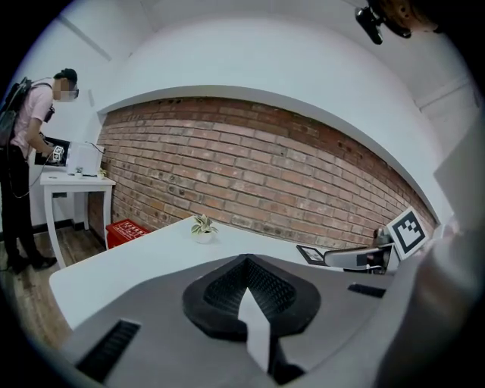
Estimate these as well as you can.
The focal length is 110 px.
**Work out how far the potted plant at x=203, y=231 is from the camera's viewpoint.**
321 mm

